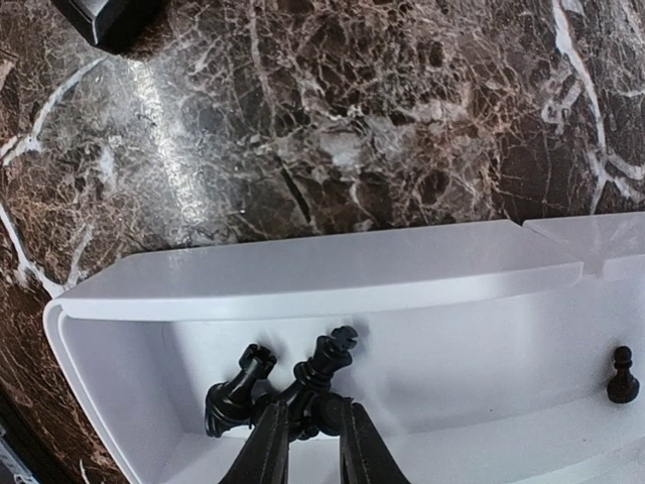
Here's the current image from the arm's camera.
pixel (116, 174) depth (centimeters):
10.3
distance from camera to pixel (577, 139) (centimeters):
8.6
range to pixel (133, 116) (centimeters):
9.7
spatial distance pixel (185, 355) to pixel (577, 139) (centimeters):
15.4
pixel (532, 348) distance from viewpoint (centimeters):
10.4
pixel (430, 352) camera distance (centimeters):
10.7
camera-to-pixel (185, 355) distance (centimeters):
11.5
